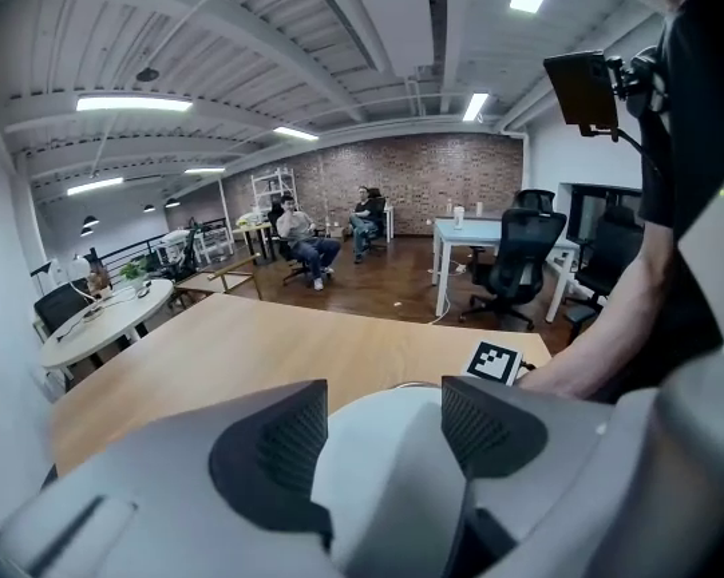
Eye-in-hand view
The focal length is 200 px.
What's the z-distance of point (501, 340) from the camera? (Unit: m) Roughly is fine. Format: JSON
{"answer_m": 0.48}

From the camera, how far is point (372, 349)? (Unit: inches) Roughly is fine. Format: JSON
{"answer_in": 19}

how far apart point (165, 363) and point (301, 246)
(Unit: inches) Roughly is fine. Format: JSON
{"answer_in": 87}

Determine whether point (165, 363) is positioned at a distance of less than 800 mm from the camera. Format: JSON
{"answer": true}

